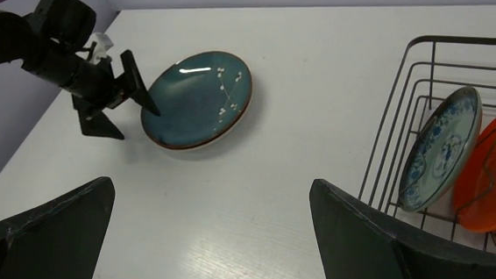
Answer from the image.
What's the spacing between the jaw tips and the orange plate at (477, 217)?
Answer: 13.1 in
